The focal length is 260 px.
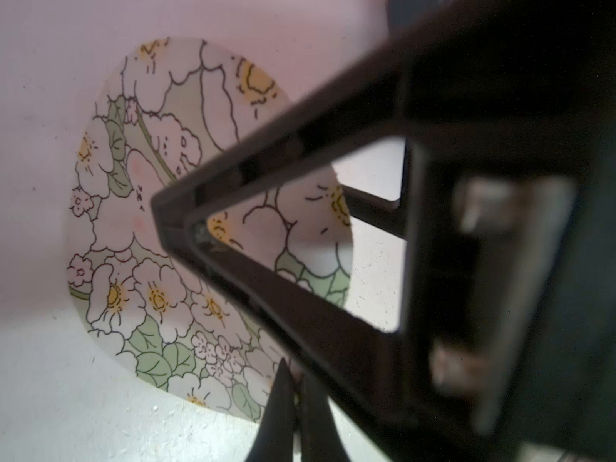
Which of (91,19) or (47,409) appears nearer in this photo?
(47,409)

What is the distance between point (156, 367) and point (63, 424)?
0.05 m

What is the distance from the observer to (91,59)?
16.3 cm

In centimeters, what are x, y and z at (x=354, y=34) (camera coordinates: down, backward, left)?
(-20.5, -28.8, -5.1)

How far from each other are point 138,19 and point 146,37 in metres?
0.01

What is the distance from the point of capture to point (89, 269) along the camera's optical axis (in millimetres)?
149

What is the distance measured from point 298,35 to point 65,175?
227 mm

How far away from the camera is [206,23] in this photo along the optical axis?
0.21m

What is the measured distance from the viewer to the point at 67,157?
0.498ft

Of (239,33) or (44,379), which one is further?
(239,33)

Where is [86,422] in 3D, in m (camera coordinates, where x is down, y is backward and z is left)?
(0.104, -0.144, 0.129)

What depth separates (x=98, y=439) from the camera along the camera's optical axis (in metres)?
0.14

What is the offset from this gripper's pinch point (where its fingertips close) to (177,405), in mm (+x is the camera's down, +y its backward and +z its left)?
(59, -71, 80)

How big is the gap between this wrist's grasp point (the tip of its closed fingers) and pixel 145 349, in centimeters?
11.1

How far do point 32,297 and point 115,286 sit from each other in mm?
42

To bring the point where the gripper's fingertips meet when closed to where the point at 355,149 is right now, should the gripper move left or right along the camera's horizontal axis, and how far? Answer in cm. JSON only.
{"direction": "right", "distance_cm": 1.7}

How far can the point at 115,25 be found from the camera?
173mm

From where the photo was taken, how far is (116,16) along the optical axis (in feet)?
0.57

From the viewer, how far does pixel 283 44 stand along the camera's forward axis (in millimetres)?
241

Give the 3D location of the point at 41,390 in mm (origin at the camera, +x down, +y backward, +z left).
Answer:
(83, -135, 149)

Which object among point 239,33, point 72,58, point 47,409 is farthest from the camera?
point 239,33

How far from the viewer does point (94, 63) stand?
164 millimetres

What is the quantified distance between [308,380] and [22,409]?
0.17m

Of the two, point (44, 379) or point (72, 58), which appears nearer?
point (44, 379)

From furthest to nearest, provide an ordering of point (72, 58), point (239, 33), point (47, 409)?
point (239, 33) > point (72, 58) > point (47, 409)

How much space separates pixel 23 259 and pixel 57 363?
5.9 cm

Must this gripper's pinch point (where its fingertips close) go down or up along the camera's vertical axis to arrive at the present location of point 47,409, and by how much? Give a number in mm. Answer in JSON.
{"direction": "down", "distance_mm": 44}
